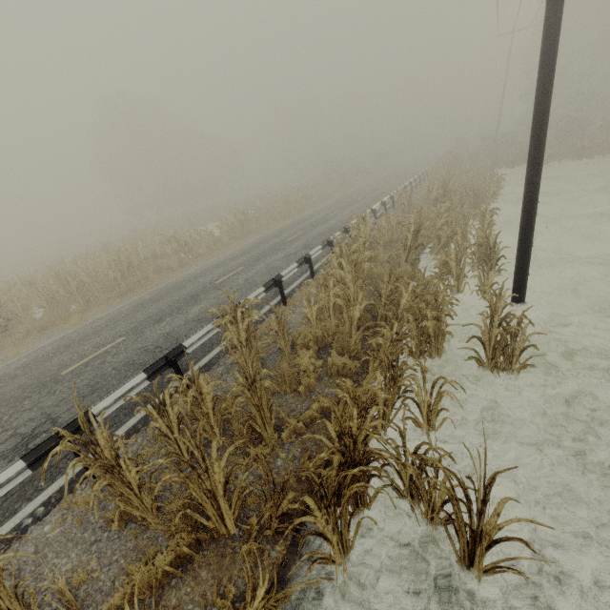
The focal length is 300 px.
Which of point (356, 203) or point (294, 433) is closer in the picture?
point (294, 433)

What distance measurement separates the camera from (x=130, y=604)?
3.25 m

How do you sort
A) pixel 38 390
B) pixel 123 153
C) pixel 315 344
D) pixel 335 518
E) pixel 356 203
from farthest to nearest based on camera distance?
pixel 123 153 > pixel 356 203 > pixel 38 390 > pixel 315 344 > pixel 335 518

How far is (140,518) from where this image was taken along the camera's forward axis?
4121 mm

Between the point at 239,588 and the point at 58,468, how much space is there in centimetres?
382

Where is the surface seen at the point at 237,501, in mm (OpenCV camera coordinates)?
(-797, 2335, 3619)

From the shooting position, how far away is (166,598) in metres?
3.28

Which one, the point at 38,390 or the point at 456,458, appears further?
the point at 38,390

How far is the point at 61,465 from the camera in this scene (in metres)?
5.10

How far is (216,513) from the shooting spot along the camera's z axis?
3482mm

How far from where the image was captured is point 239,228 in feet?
75.8

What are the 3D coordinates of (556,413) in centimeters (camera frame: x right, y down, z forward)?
(408, 176, 496)

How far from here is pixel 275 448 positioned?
475 cm

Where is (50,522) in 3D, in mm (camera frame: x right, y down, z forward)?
(-3611, 3096, 4336)

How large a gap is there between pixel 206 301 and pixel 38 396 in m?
4.99

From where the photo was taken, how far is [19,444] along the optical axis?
5.70m

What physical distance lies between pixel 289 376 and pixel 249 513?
91.4 inches

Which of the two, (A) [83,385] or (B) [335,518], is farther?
(A) [83,385]

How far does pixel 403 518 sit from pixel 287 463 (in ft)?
5.55

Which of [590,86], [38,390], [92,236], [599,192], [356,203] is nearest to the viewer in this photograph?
[38,390]

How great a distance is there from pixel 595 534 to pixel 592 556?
10.8 inches
